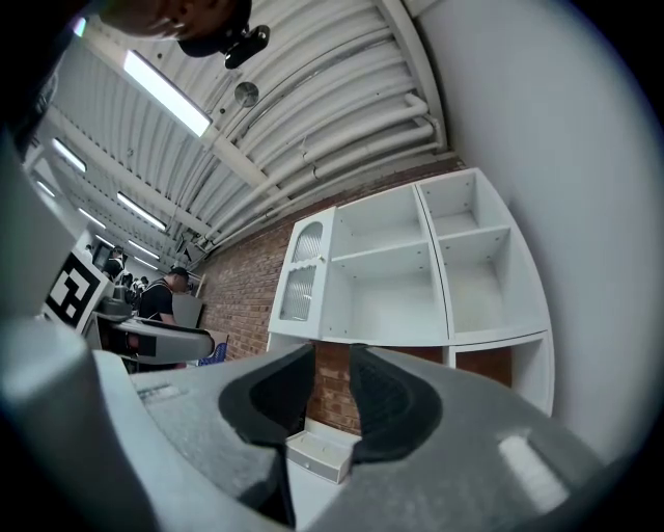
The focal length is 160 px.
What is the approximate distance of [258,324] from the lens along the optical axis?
4.005ft

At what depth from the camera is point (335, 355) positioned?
0.79m

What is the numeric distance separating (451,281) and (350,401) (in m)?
0.74

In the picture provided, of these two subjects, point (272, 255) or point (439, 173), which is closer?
point (439, 173)

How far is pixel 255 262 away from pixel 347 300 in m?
1.39

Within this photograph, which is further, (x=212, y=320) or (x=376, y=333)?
(x=212, y=320)

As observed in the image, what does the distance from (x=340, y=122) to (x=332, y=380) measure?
6.490ft

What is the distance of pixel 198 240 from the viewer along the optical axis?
2.65 m

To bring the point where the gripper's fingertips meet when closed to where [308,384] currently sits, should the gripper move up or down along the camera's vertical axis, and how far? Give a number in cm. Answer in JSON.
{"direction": "down", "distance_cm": 3.3}

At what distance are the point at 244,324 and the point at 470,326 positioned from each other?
1.66 metres

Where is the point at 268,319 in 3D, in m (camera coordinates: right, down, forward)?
(-0.529, 0.429, 1.187)

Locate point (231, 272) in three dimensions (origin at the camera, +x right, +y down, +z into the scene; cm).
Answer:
(-143.2, 8.4, 199.1)

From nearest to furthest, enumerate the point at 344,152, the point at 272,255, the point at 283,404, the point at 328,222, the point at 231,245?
the point at 283,404
the point at 328,222
the point at 344,152
the point at 272,255
the point at 231,245

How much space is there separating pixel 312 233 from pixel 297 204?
3.390 feet

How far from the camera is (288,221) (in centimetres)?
172.3

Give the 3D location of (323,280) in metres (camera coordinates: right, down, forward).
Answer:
(-0.040, 0.053, 0.622)

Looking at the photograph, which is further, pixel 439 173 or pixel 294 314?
pixel 439 173

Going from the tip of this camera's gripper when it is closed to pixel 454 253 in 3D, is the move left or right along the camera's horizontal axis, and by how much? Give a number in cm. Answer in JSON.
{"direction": "right", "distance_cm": 45.8}

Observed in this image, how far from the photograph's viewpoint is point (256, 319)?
1.26 meters

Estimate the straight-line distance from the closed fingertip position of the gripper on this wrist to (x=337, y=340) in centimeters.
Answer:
43.7

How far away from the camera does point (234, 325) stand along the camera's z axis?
4.620 ft

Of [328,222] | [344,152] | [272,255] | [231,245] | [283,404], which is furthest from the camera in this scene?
[231,245]

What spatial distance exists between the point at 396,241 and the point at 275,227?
1.53 m

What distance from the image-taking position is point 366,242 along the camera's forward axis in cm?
90.3

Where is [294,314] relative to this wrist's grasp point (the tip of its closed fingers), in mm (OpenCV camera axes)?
(-158, 148, 529)

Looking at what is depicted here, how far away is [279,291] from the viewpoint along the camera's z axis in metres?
0.74

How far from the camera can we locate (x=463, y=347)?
30.1 centimetres
